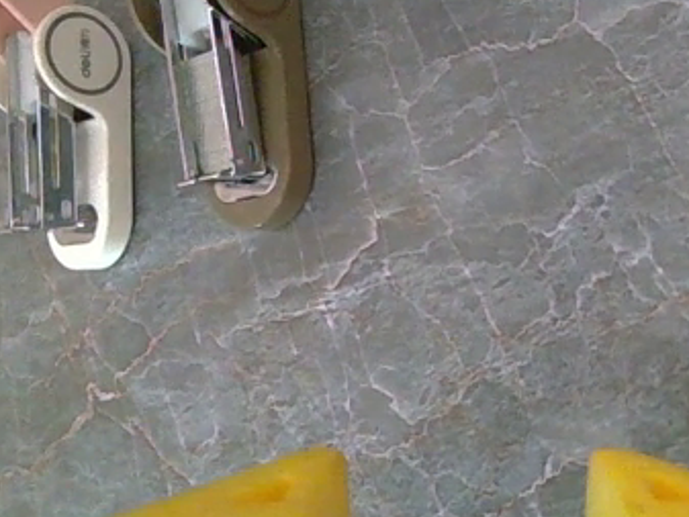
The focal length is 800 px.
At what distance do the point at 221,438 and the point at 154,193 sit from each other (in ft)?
0.211

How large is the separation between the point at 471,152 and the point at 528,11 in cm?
2.9

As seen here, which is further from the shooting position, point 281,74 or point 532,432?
point 281,74

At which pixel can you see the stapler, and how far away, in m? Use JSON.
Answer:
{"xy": [70, 133], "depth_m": 0.214}

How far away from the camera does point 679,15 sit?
0.408 ft

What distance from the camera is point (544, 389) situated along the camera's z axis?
0.143 metres

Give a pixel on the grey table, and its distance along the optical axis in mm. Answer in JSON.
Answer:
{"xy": [663, 215], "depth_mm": 127}

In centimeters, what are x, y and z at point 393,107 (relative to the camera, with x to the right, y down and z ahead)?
(1.0, -3.1, 16.4)

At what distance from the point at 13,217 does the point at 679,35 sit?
0.167 metres

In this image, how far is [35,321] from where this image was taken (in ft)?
0.815

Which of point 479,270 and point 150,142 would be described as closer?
point 479,270

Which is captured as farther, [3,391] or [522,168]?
[3,391]

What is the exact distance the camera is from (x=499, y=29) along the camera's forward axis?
14.7cm

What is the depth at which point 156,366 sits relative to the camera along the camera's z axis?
21.3 cm

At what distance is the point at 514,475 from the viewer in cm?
14.7

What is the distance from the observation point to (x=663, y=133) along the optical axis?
127 millimetres

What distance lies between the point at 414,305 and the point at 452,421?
0.024 meters

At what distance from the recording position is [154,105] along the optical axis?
21.4cm

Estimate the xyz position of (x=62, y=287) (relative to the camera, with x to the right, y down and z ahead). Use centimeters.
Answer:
(-7.8, 0.7, 24.0)
